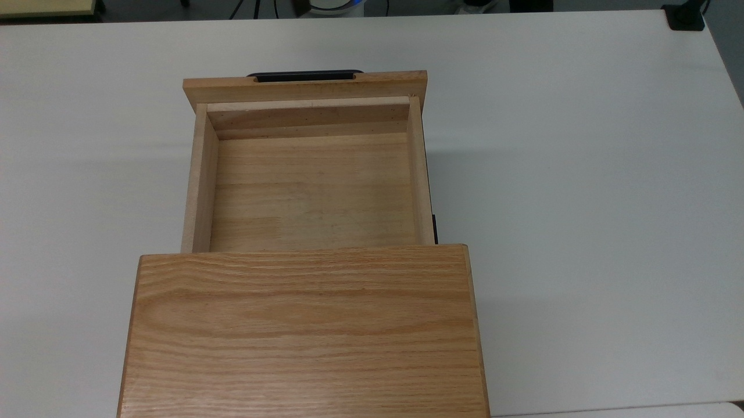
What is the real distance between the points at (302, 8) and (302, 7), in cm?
0.1
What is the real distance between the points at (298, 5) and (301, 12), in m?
0.008
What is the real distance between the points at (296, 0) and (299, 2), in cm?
0.5
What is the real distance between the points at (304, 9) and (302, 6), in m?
0.007
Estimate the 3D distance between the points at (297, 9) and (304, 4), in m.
0.010
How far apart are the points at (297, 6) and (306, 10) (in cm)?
1.5
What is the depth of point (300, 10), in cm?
58.1
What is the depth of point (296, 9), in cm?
58.2
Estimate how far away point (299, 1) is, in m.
0.570
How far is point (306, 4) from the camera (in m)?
0.581
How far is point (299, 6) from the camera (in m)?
0.578
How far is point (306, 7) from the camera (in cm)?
58.1
